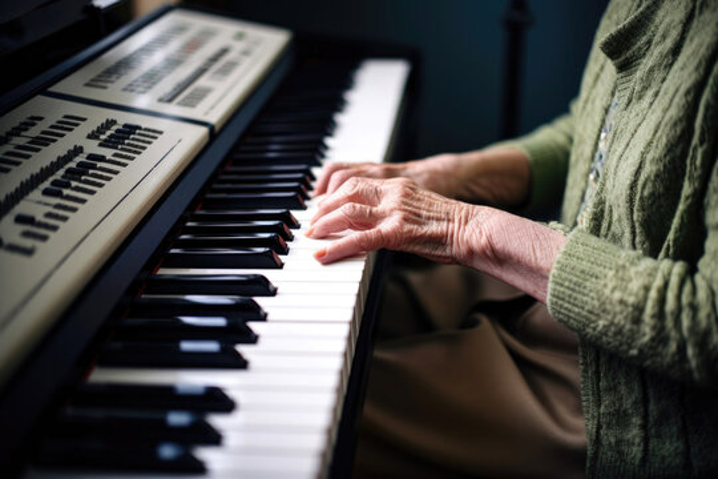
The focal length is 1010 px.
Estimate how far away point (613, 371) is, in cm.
72.4
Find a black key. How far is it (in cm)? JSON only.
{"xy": [119, 457], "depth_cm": 55.7}
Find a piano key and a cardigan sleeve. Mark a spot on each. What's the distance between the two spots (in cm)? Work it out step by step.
Piano key: at (217, 377), depth ~ 60.9 cm
Cardigan sleeve: at (547, 161), depth ~ 97.2 cm
Offset in the image plane ~ 30.9 cm
Depth offset = 97.2 - 60.9 = 36.3 cm
Total distance = sqrt(offset in the image plane**2 + depth offset**2) = sqrt(30.9**2 + 36.3**2) = 47.7 cm
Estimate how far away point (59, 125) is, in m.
0.748
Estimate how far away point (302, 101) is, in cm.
103.3
